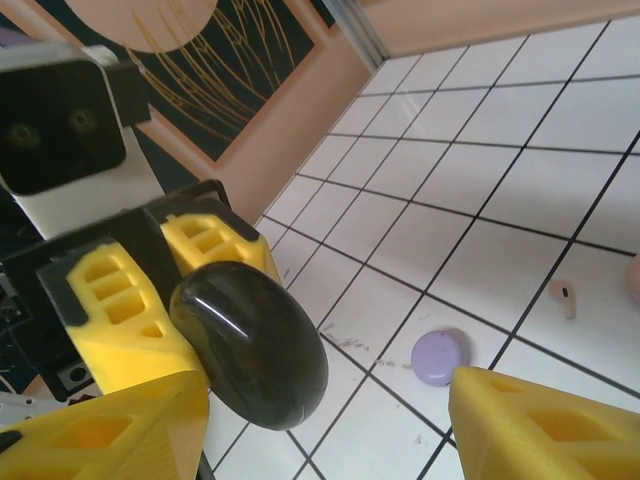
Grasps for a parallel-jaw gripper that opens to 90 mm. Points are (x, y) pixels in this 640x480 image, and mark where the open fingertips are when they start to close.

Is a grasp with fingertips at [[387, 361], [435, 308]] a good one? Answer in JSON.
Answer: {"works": false, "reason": "misses"}

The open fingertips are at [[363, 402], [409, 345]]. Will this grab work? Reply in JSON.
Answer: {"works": false, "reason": "misses"}

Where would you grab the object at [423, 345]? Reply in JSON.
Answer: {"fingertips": [[413, 389], [465, 330]]}

